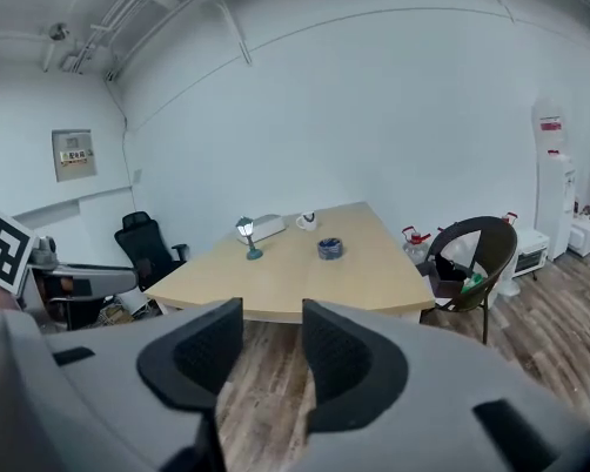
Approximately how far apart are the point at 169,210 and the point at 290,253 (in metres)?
1.634

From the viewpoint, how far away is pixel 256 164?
4.151 ft

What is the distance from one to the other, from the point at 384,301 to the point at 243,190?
127.7 cm

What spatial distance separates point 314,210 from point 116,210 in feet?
6.830

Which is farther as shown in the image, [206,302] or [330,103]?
[330,103]

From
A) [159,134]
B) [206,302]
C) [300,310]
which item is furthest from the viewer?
[159,134]

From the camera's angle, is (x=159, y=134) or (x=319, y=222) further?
(x=159, y=134)

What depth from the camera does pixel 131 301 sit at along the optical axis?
1.419 m

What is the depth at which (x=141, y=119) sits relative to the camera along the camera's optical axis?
125.9cm

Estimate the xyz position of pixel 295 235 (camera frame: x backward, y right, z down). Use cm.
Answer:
(-92.1, 0.4, -0.3)

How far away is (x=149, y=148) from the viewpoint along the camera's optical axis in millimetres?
1379

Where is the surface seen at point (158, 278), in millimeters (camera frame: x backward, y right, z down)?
(-1539, -1414, 495)

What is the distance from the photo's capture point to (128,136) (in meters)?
1.337

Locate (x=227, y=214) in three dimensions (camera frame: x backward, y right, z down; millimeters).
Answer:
(-1491, -599, -187)

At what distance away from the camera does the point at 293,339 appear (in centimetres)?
117.3

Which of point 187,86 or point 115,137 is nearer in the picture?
point 187,86

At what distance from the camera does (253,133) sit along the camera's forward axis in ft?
3.844

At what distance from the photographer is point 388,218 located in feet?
4.069

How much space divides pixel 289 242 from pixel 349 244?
288 mm

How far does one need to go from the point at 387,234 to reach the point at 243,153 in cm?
114.3

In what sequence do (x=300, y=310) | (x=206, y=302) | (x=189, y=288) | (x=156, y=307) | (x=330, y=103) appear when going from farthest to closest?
(x=156, y=307) > (x=330, y=103) > (x=189, y=288) > (x=206, y=302) > (x=300, y=310)

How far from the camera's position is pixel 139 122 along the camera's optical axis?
1.277m

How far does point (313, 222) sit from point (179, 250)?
1647mm
